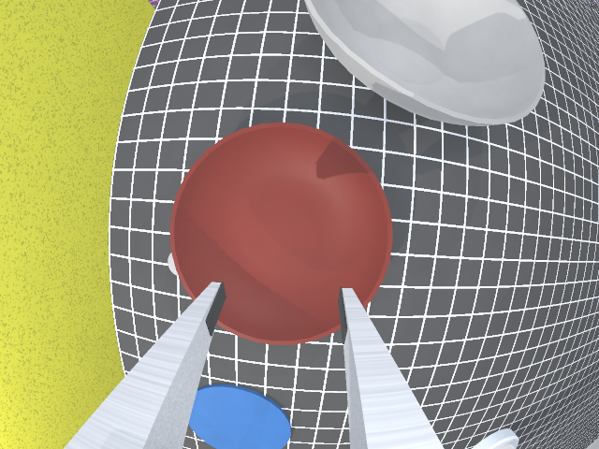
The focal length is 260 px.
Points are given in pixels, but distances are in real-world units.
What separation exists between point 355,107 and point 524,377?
1.103 feet

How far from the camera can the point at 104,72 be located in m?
0.442

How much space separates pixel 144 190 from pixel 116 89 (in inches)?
23.35

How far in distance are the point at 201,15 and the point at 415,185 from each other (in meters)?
0.235

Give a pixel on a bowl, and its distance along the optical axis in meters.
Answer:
(281, 230), 0.174 meters

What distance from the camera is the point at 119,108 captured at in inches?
21.35

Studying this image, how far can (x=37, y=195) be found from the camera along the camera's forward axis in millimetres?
327

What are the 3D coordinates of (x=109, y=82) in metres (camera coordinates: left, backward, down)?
(0.487, -0.475, -0.364)

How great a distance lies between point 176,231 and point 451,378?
0.257m

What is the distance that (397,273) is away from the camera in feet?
0.582

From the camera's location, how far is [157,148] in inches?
6.98

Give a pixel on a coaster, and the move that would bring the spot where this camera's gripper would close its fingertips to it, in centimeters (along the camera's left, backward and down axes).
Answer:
[239,418], offset (4.6, -7.5, 14.4)

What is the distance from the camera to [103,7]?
34.2cm

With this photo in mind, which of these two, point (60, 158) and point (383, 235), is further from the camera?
point (60, 158)

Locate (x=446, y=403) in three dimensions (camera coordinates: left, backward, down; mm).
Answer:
(-143, -183, 174)

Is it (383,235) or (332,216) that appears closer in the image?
(383,235)

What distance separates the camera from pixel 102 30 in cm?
37.7

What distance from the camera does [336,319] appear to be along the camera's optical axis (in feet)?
0.502

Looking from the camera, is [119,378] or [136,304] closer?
[136,304]
